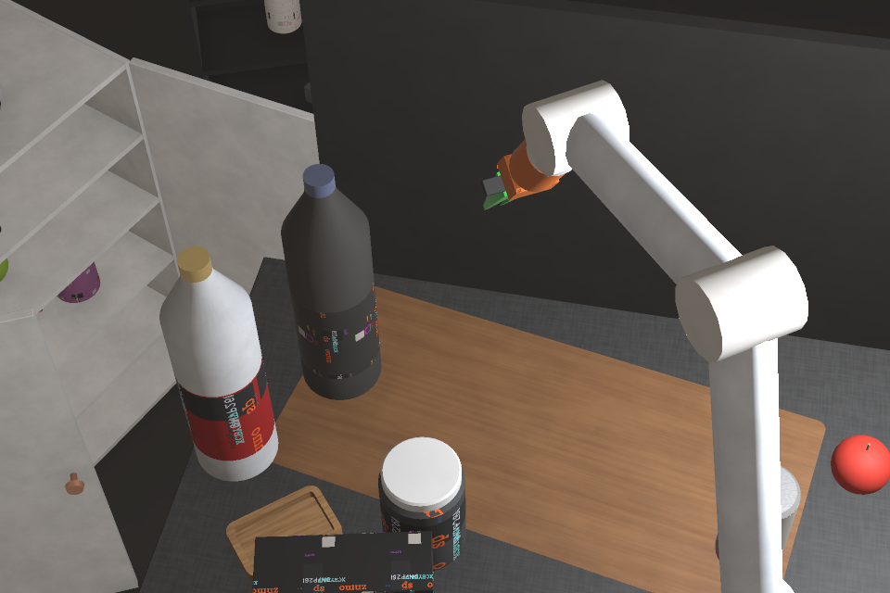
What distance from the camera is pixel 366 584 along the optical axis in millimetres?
1346

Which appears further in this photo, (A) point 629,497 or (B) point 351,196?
(B) point 351,196

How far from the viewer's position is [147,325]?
101.47 inches

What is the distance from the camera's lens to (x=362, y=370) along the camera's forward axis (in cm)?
156.1

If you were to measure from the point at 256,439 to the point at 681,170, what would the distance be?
68.2 cm

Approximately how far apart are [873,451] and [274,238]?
1.137m

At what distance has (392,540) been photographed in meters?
1.375

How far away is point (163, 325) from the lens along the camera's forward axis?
1.359 meters

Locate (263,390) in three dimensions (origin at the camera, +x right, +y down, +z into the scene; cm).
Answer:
(-18.2, 9.5, 145.5)

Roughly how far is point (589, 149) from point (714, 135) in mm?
582

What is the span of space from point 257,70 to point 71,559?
1118 mm

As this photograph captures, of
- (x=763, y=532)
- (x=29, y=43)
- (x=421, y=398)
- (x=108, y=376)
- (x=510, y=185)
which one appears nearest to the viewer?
(x=763, y=532)

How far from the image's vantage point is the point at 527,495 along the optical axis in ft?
4.955

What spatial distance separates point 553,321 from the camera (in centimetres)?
165.4

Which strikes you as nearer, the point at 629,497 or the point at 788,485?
the point at 788,485

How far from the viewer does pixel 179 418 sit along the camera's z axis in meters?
2.639

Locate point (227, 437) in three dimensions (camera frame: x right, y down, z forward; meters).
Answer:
(-0.220, 0.143, 1.462)

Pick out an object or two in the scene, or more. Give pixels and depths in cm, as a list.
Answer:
- bottle (332, 288): 144.0 cm
